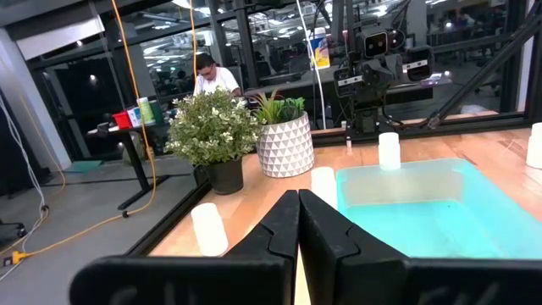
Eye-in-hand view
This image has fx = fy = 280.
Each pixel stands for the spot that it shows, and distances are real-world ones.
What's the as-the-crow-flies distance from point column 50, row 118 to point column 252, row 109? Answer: My estimate is 194 in.
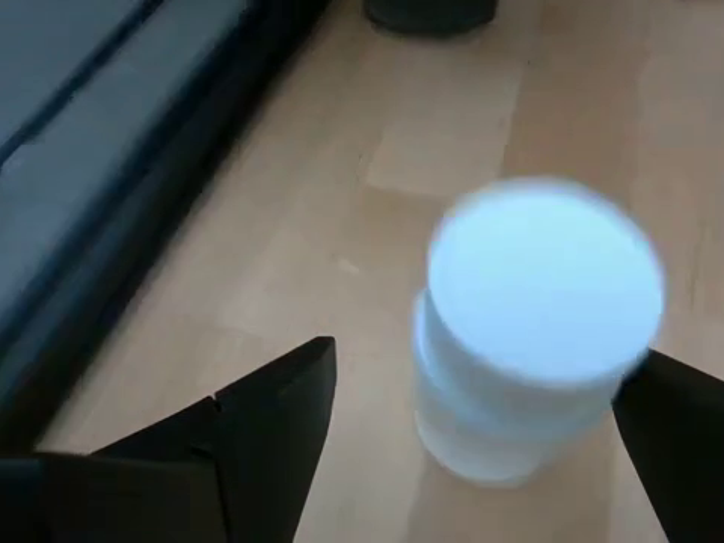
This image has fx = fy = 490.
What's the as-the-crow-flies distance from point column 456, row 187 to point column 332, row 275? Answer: My estimate is 2 in.
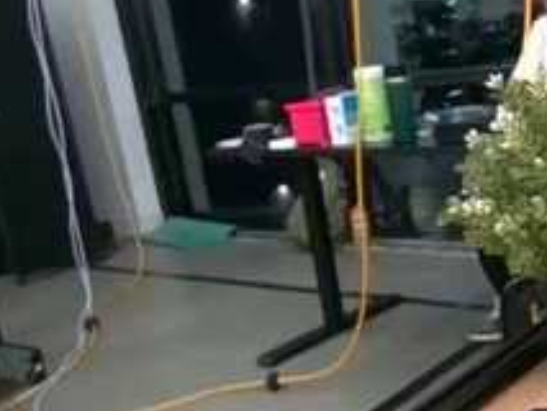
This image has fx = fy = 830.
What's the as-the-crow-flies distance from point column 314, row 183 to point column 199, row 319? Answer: My estimate is 37 in.
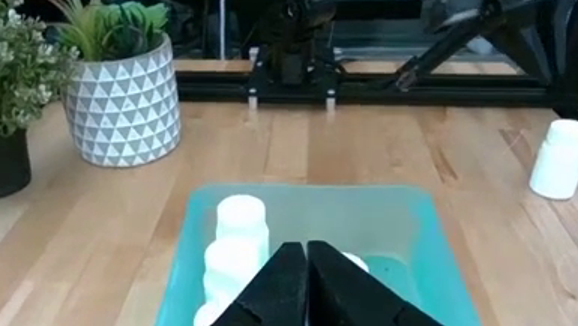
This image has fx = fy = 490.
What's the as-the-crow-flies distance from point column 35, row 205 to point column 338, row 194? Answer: My estimate is 12 in.
